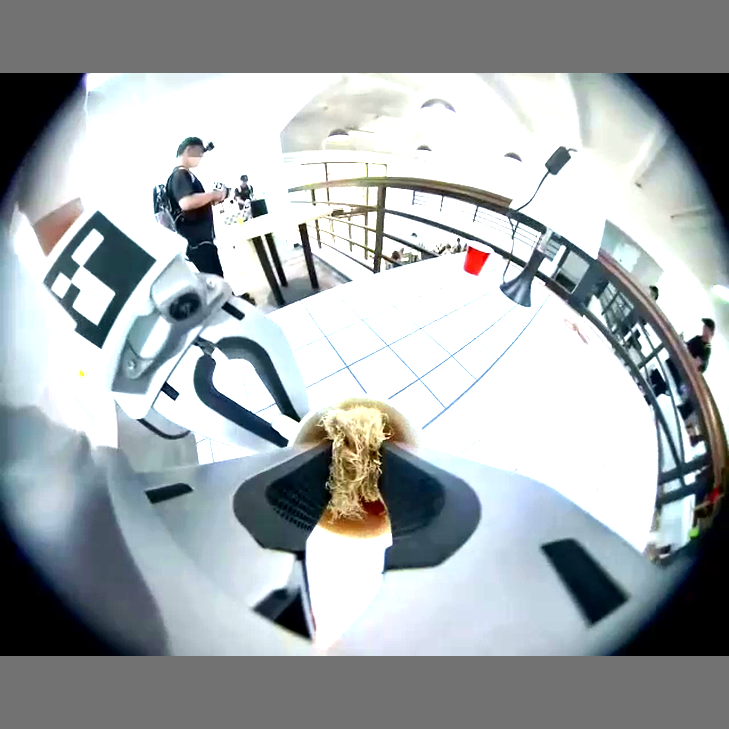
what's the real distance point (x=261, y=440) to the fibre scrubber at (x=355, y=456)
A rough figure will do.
About 66mm.
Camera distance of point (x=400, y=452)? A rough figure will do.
About 81mm.
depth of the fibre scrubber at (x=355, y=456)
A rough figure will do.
About 95mm.
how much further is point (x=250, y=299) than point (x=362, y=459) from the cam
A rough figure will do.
About 1615mm.
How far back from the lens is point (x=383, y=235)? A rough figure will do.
About 1188mm.
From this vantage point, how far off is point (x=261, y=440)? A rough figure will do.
About 104mm.
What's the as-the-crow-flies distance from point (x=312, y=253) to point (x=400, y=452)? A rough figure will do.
About 2774mm.
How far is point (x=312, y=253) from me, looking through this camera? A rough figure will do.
About 2241mm.
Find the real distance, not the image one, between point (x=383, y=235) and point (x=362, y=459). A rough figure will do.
About 1522mm.
